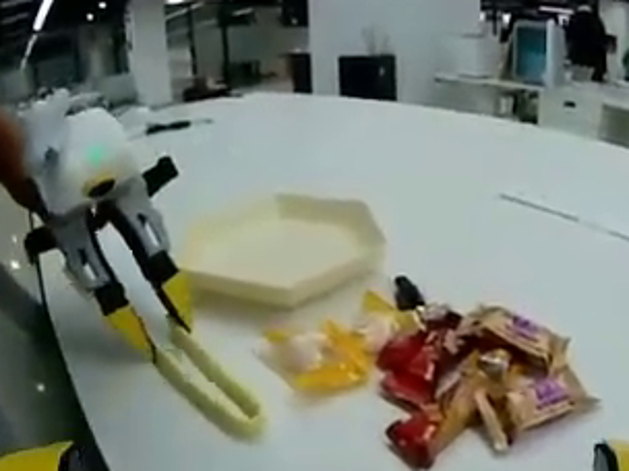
Between the spot at pixel (598, 29) and the spot at pixel (162, 329), the object deeper in the scene is the spot at pixel (598, 29).
The camera's distance to the spot at pixel (497, 379) comes out to 0.258 meters.
The photo places the spot at pixel (15, 341) at a depth of 0.324 meters.
